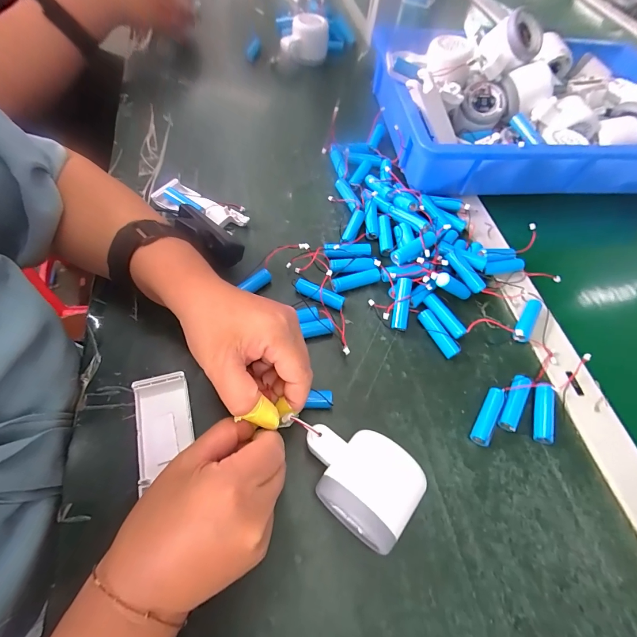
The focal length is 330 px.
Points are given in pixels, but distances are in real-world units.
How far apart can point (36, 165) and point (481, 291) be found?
15.50 inches

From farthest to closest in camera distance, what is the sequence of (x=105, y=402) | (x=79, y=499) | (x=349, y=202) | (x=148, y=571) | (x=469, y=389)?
(x=349, y=202) > (x=469, y=389) > (x=105, y=402) > (x=79, y=499) > (x=148, y=571)

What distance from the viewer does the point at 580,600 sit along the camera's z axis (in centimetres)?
23.2

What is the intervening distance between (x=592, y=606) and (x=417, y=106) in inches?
18.80

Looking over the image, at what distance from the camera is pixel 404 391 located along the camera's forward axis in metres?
0.298

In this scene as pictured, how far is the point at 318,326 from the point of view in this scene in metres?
0.306

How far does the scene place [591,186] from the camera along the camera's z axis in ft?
1.411

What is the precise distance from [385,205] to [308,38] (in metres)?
0.360

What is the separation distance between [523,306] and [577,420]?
0.380 ft

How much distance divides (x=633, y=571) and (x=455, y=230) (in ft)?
1.059

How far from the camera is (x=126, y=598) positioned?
0.546ft

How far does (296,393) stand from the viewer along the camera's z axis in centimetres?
23.8

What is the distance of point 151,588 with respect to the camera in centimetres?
16.8

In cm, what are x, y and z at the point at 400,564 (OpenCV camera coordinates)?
(5.8, 17.3, 23.6)

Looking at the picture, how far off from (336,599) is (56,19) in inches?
27.86

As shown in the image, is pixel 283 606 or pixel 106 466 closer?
pixel 283 606

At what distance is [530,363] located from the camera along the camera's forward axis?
31.8 cm

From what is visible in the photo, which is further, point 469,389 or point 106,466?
point 469,389

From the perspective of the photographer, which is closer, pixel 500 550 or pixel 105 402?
pixel 500 550

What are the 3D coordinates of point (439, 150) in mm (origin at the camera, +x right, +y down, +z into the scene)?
(125, -173, 345)

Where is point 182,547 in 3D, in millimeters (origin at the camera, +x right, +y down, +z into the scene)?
(-69, 116, 169)

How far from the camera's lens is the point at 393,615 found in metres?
0.221

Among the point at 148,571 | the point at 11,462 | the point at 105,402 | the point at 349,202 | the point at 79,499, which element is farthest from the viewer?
the point at 349,202
